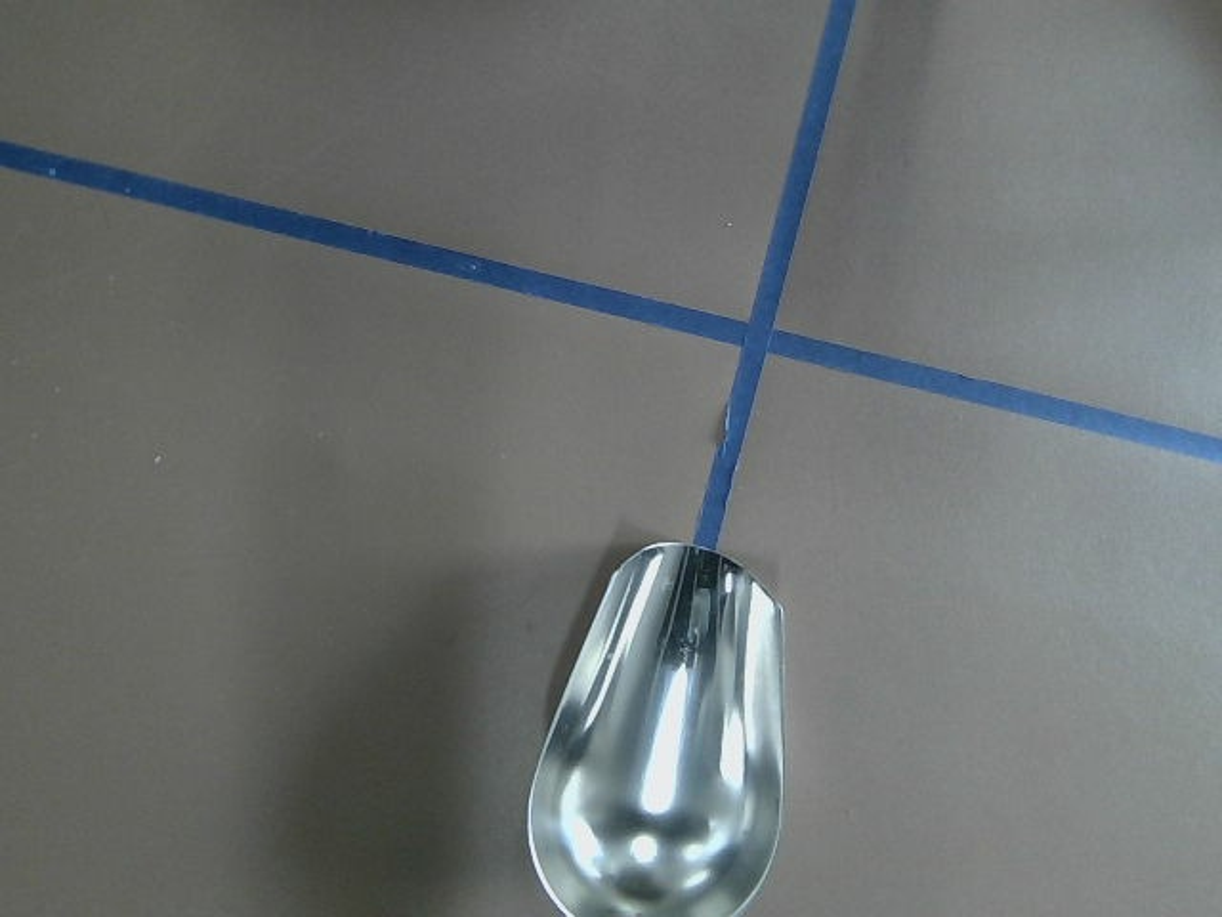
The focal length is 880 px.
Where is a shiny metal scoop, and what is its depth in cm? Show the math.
Position in the image: (655, 793)
Opposite edges: (550, 730), (781, 730)
Span in pixels = 781 − 550 = 231 px
Actual span ≈ 9.2 cm
Distance = focal length × actual span ÷ span in pixels = 880 × 9.2 ÷ 231 = 35.0 cm
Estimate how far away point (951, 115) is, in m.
0.35
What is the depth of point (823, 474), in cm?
36.2
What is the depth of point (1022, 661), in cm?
37.0
